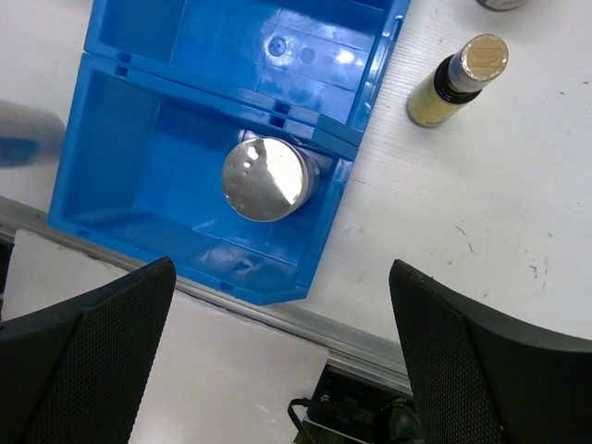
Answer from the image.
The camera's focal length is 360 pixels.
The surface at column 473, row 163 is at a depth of 36.9 cm.
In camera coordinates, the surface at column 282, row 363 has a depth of 42.0 cm.
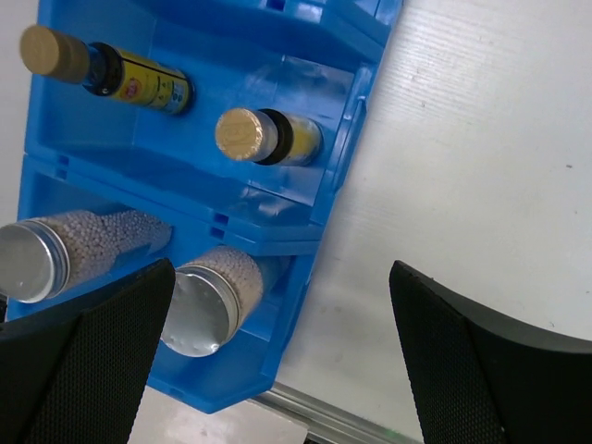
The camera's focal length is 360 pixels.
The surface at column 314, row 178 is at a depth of 34.1 cm.
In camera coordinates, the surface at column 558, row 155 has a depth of 29.4 cm.
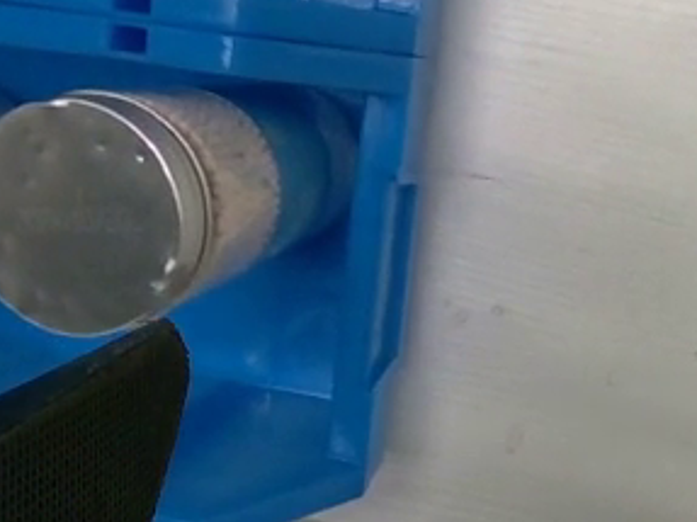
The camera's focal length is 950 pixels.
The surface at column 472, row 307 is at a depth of 36.8 cm.
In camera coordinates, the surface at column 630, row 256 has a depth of 34.7 cm.
